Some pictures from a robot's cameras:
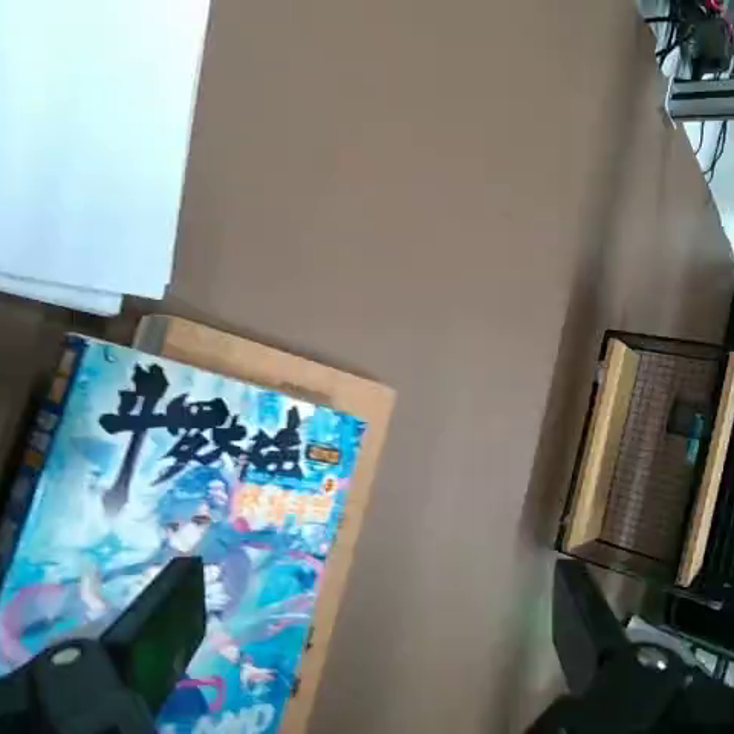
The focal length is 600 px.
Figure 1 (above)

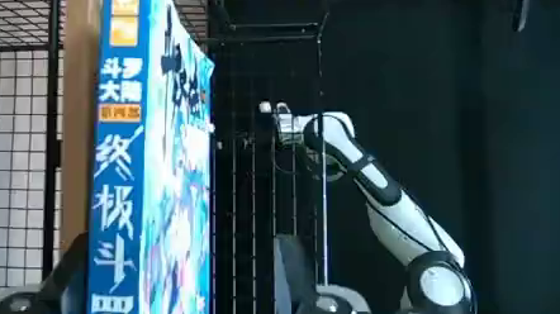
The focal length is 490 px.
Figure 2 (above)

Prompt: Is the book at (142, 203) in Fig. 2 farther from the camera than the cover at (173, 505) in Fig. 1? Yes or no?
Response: No.

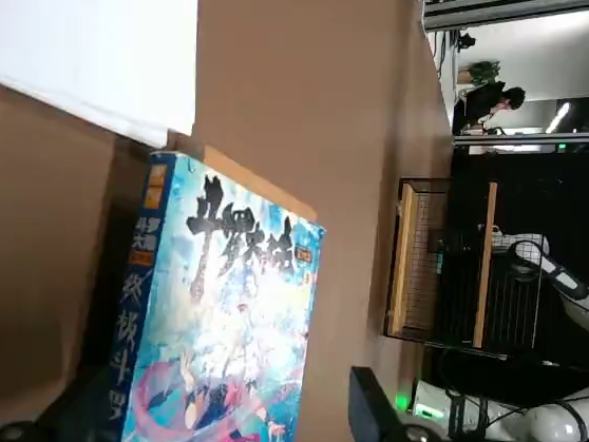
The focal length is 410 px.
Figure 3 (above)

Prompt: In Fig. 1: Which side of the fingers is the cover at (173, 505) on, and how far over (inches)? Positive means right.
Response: -3.3

